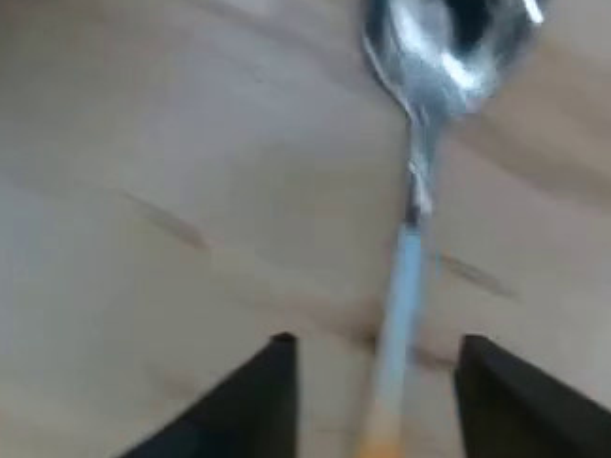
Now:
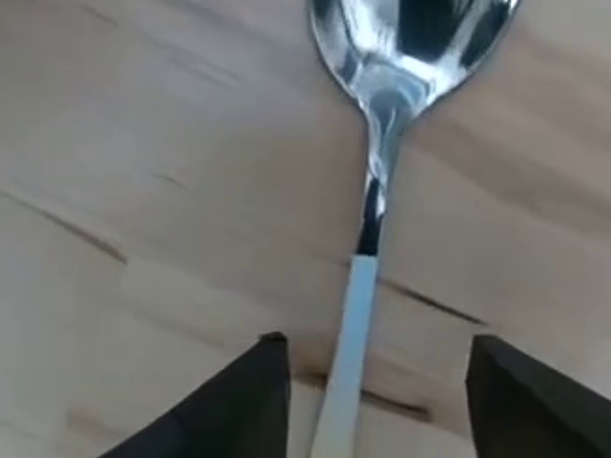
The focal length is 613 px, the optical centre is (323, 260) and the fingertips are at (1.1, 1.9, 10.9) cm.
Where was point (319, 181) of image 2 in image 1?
[368, 175]
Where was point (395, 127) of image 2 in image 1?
[433, 126]
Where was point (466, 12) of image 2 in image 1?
[496, 23]
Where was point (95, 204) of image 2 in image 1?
[178, 199]
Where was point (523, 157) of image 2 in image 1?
[546, 148]
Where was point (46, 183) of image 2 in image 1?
[136, 183]
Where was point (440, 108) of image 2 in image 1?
[476, 109]
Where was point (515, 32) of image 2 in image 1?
[540, 42]
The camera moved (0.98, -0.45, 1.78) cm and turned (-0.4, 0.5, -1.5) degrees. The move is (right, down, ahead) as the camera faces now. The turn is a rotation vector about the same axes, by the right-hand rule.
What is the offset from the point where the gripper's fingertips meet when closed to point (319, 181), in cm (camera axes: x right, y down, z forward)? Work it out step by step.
Match in image 1: (368, 175)
Lens distortion: small
Corrected for the turn = (368, 175) rotated by (0.4, -0.5, 1.5) degrees = (365, 172)
Parallax in x = 365 - 319 = 46 px
Pixels from centre = 365 - 323 = 42 px
Depth = (focal length * move right - pixels from centre * move ahead) / parallax = (613 * 0.98 - 42 * 1.78) / 46 = (600.74 - 74.76) / 46 = 525.98 / 46 = 11.4 cm
Right of the camera = (x - centre x) * depth / focal length = (319 - 323) * 11.4 / 613 = -0.1 cm
Down from the camera = (y - centre y) * depth / focal length = (181 - 260) * 11.4 / 613 = -1.5 cm
Offset = (right, down, depth) - fingertips = (-0.1, -1.5, 11.4) - (1.1, 1.9, 10.9) = (-1.2, -3.4, 0.5) cm
Between the fingers? no
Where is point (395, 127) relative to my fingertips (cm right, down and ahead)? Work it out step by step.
Match in image 1: (433, 126)
Lens distortion: small
Corrected for the turn = (433, 126) rotated by (0.4, -0.5, 1.5) degrees = (431, 125)
Parallax in x = 431 - 395 = 36 px
Pixels from centre = 431 - 323 = 108 px
Depth = (focal length * move right - pixels from centre * move ahead) / parallax = (613 * 0.98 - 108 * 1.78) / 36 = (600.74 - 192.24) / 36 = 408.5 / 36 = 11.3 cm
Right of the camera = (x - centre x) * depth / focal length = (395 - 323) * 11.3 / 613 = 1.3 cm
Down from the camera = (y - centre y) * depth / focal length = (127 - 260) * 11.3 / 613 = -2.5 cm
Offset = (right, down, depth) - fingertips = (1.3, -2.5, 11.3) - (1.1, 1.9, 10.9) = (0.2, -4.4, 0.4) cm
Between the fingers? no
